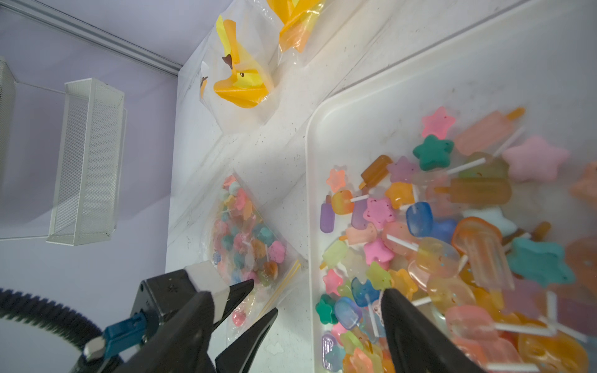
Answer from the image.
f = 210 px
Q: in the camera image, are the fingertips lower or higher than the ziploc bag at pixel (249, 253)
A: The fingertips are lower in the camera image.
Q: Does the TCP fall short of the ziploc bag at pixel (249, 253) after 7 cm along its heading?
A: yes
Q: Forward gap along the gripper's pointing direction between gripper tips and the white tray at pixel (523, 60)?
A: Close to 79 mm.
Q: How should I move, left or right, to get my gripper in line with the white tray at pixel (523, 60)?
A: My answer: right.
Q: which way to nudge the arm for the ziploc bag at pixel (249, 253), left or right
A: Left, I think.
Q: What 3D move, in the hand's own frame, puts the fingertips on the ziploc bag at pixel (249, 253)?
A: Go 62 mm to the left, 119 mm down and 150 mm forward.
